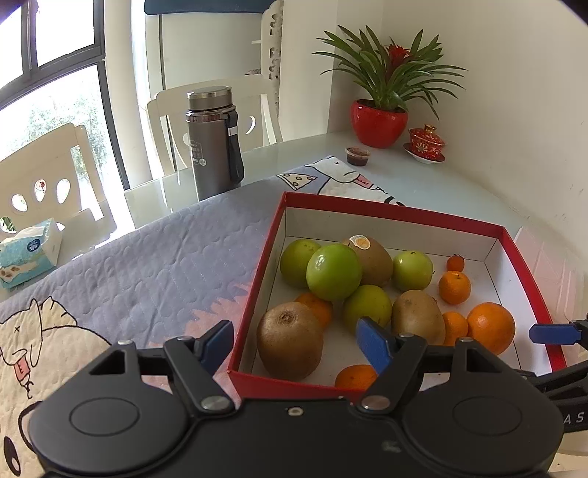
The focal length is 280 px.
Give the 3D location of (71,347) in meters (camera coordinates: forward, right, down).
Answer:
(0.210, -0.240, 0.097)

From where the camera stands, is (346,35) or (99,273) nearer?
(99,273)

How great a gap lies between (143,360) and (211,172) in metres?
0.362

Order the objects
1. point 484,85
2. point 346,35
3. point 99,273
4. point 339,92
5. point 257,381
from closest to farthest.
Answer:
point 257,381 < point 99,273 < point 484,85 < point 346,35 < point 339,92

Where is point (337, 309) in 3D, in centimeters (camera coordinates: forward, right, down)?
(26.5, 4.3, 5.2)

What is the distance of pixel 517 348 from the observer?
0.220 metres

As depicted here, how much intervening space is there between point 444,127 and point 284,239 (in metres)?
0.594

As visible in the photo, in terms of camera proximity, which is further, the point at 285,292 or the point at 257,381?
the point at 285,292

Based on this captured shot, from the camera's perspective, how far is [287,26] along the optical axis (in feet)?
2.041

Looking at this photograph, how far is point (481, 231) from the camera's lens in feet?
0.976

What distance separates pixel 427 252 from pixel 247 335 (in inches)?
10.34

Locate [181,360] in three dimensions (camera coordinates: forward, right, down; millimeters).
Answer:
(79, -37, 33)

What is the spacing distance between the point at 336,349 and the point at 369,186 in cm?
29.9

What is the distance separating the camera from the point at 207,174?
0.398m

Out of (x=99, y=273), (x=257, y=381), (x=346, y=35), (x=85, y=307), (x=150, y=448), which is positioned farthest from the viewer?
(x=346, y=35)

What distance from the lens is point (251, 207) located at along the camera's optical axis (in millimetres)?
384

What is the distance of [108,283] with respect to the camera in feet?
0.912

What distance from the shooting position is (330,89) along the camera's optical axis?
639mm

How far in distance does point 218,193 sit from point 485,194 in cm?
61.3

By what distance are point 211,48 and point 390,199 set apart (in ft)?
3.102

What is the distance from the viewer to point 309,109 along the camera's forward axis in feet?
2.420

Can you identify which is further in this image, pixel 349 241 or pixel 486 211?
pixel 486 211

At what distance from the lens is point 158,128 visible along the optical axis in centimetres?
52.7
